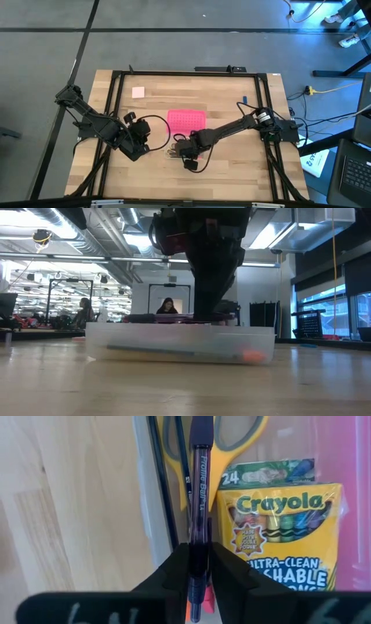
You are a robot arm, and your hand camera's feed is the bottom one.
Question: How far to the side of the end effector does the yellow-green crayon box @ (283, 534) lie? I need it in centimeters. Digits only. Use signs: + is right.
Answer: +5.0

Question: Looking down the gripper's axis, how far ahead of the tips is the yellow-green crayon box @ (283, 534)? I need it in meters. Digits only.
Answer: 0.009

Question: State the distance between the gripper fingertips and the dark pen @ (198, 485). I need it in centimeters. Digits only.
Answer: 4.0

